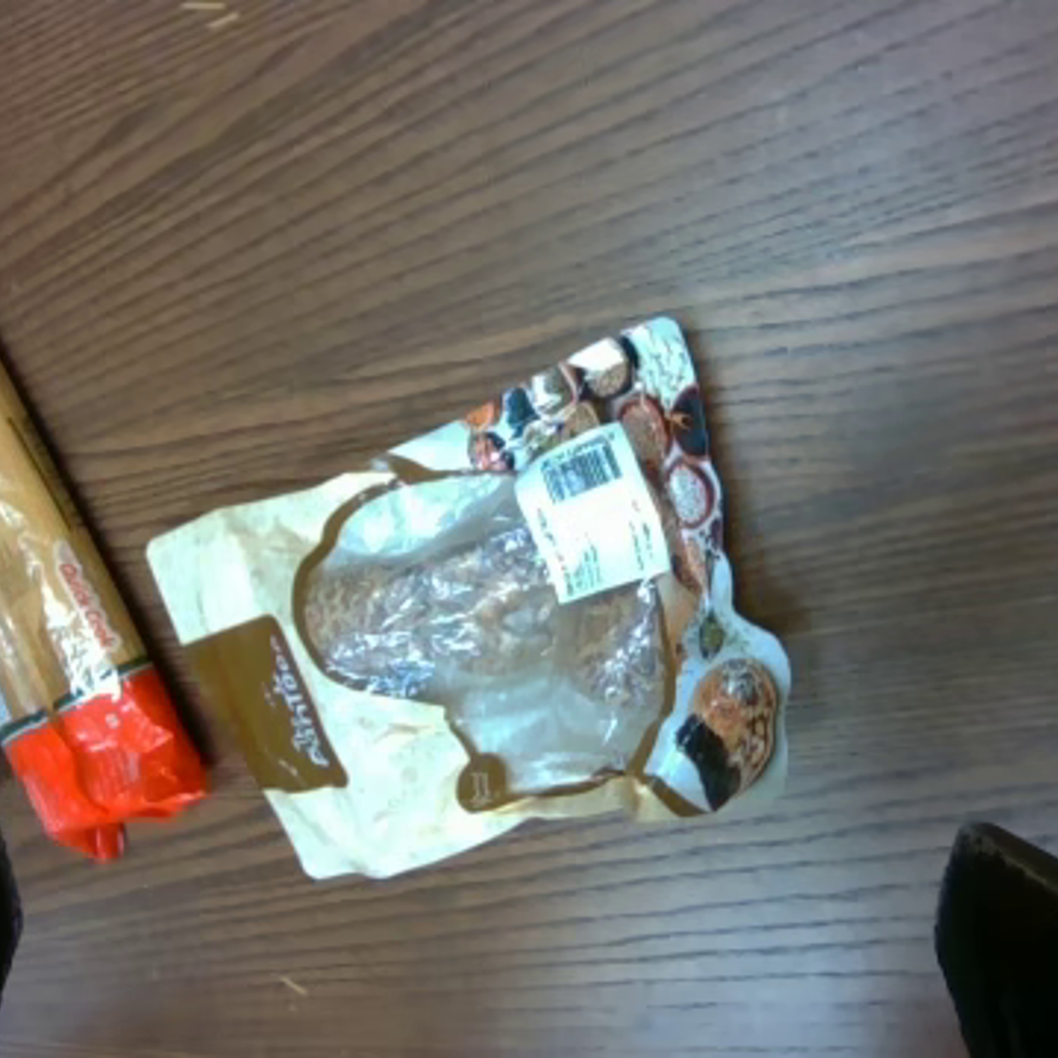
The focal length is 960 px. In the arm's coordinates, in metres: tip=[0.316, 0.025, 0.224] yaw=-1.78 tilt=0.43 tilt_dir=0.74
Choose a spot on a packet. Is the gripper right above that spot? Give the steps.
Packet: pixel (477, 656)
Spot straight below the gripper: (719, 528)
Gap right in the picture ~ -0.077 m
Gap up in the picture ~ -0.050 m
Picture right, in the arm's axes = (cos(yaw), sin(yaw)) = (cos(-1.78), sin(-1.78)) = (-0.208, -0.978)
Picture up, in the arm's axes = (-sin(yaw), cos(yaw)) = (0.978, -0.208)
Move = gap right * picture right + gap up * picture up = -0.077 * (-0.208, -0.978) + (-0.050) * (0.978, -0.208) = (-0.033, 0.086) m
Goal = tip + move = (0.316, 0.025) + (-0.033, 0.086) = (0.283, 0.111) m
Length of the move = sqrt((-0.033)**2 + 0.086**2) = 0.092 m
Lined up (within 0.02 m)? 0.092 >= 0.02, so no
